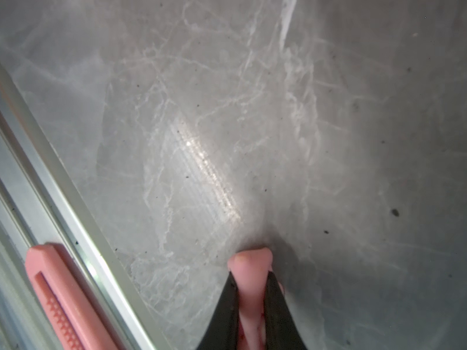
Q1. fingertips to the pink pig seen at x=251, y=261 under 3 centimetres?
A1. Yes

